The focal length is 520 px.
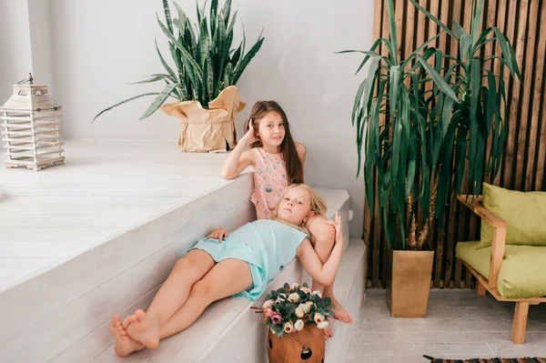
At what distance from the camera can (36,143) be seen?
2.60 meters

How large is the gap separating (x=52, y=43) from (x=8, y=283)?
316 cm

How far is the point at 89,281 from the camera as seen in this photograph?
1335 mm

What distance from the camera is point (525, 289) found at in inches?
106

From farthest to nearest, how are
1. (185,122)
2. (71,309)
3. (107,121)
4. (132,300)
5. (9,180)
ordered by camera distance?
(107,121) > (185,122) > (9,180) > (132,300) > (71,309)

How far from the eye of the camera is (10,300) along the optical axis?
106 centimetres

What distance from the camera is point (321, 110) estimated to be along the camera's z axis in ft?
11.6

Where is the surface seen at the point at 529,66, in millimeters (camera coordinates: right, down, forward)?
(1611, -721, 3295)

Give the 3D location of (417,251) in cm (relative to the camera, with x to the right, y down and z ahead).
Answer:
(84, 41, 305)

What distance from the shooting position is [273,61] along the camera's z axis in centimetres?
354

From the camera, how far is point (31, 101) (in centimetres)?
257

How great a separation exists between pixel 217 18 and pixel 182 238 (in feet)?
6.26

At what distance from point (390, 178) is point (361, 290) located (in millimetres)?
834

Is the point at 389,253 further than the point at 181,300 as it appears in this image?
Yes

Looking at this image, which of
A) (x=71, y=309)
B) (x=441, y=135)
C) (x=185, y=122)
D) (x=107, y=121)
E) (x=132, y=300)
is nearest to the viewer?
(x=71, y=309)

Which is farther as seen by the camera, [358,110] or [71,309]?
[358,110]

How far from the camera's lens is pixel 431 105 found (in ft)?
11.1

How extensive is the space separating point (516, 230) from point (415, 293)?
72 centimetres

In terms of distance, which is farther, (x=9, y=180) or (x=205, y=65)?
(x=205, y=65)

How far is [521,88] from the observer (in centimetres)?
335

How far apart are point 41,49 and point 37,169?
149cm

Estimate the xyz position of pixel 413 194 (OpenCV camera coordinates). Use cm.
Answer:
(83, 7, 308)

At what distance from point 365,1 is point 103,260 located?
265 cm
